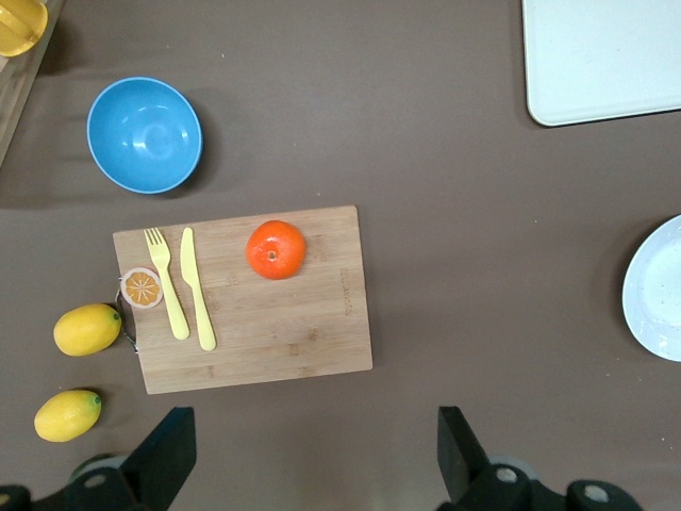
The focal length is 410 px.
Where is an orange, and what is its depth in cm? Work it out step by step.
Pixel: (275, 247)
Endpoints: (246, 249), (305, 249)
Apparent size = 305 - 246 = 59 px
Physical size ~ 7.4 cm
Distance = focal length * physical size / apparent size = 410 * 7.4 / 59 = 51.4 cm
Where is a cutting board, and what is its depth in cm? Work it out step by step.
Pixel: (301, 325)
Endpoints: (133, 312), (364, 287)
Apparent size = sqrt((364 - 133)**2 + (312 - 287)**2) = 232 px
Physical size ~ 32.4 cm
Distance = focal length * physical size / apparent size = 410 * 32.4 / 232 = 57.3 cm
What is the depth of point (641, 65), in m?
0.547
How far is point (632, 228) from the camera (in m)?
0.587
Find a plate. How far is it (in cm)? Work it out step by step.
Pixel: (651, 293)
Endpoints: (651, 234), (651, 351)
Apparent size = 351 - 234 = 117 px
Physical size ~ 17.0 cm
Distance = focal length * physical size / apparent size = 410 * 17.0 / 117 = 59.6 cm
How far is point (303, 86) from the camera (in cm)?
53.8
